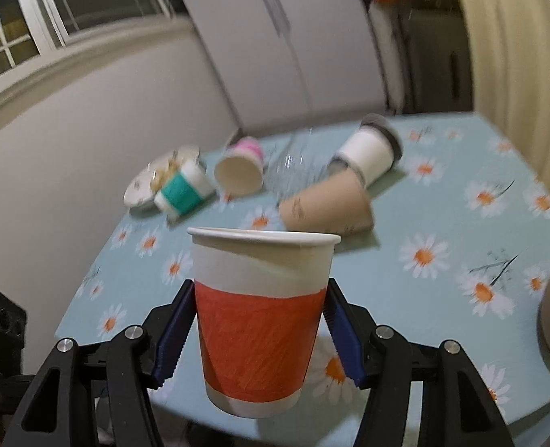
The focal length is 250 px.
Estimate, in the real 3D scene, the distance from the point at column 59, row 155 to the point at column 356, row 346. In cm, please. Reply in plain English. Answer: approx 84.2 cm
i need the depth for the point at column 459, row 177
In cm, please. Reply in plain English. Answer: Looks like 26.5 cm.
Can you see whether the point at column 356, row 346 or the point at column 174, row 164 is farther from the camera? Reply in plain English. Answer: The point at column 174, row 164 is the farther one.
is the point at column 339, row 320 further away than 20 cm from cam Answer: no
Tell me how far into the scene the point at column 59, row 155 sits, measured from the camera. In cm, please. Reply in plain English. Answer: Around 51.6 cm.
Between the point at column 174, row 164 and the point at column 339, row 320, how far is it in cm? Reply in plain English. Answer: Around 50.9 cm.
